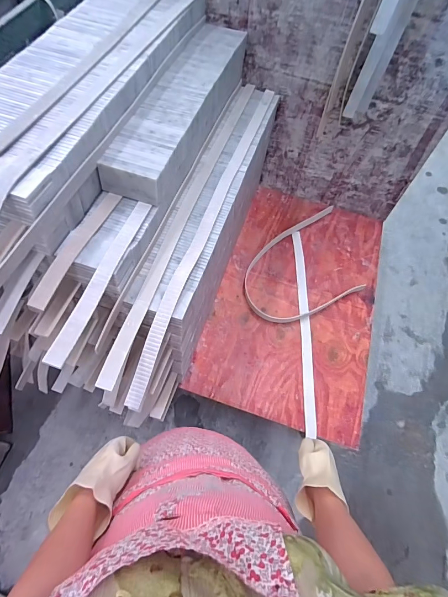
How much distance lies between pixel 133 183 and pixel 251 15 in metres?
0.767

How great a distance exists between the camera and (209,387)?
106.5 cm

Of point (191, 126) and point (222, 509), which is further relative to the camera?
point (191, 126)

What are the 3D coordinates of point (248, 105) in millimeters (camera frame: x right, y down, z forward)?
(89, -696, 1128)

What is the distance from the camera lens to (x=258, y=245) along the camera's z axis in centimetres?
133.4

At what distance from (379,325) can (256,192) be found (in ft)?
2.750

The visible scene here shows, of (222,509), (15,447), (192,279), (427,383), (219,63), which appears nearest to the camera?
(222,509)

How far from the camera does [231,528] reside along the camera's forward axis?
10.50 inches

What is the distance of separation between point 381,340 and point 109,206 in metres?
1.269

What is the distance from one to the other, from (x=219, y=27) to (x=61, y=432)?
60.78 inches

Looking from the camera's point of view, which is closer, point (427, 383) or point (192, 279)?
point (192, 279)

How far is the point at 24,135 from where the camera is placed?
647 millimetres

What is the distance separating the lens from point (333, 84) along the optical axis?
42.63 inches

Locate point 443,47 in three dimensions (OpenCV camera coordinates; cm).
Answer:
(65.5, -75.0, 93.9)

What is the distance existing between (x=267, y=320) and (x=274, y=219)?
1.631 ft

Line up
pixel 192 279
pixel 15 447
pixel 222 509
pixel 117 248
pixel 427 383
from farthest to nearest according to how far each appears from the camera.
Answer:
pixel 427 383 → pixel 15 447 → pixel 192 279 → pixel 117 248 → pixel 222 509

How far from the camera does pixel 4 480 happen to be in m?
1.130

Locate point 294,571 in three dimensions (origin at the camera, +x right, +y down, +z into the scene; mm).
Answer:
(49, 190, 223)

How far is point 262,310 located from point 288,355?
0.192 metres

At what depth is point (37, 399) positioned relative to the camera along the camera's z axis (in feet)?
4.052

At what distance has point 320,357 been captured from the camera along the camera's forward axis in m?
1.133

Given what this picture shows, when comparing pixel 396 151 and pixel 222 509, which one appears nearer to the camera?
pixel 222 509

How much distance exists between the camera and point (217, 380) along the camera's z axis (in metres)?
1.076
